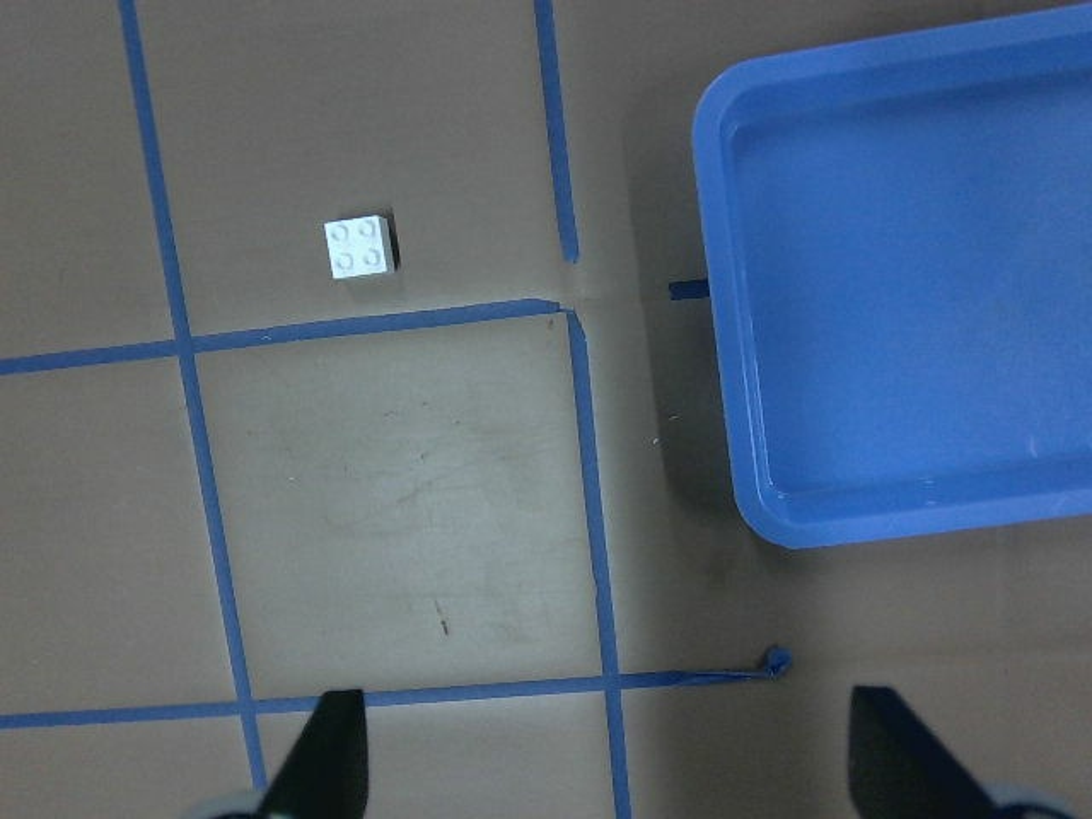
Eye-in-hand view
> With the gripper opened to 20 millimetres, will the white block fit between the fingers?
no
